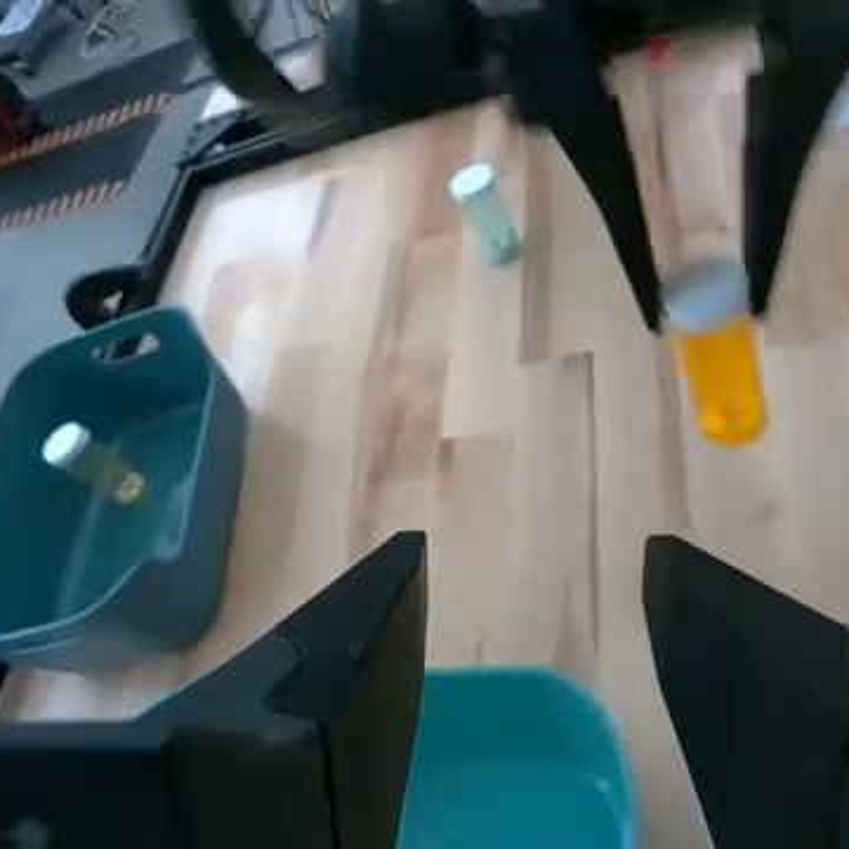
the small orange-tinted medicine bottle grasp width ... 0.024 m
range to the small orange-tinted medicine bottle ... 0.236 m
